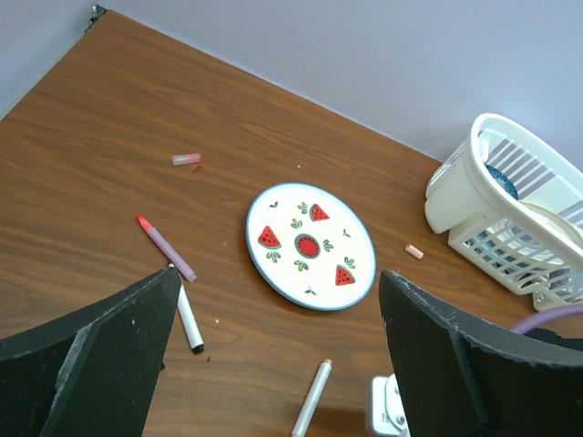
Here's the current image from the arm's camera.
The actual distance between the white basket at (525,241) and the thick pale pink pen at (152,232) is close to 22.6 in.
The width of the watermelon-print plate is 8.0 in.
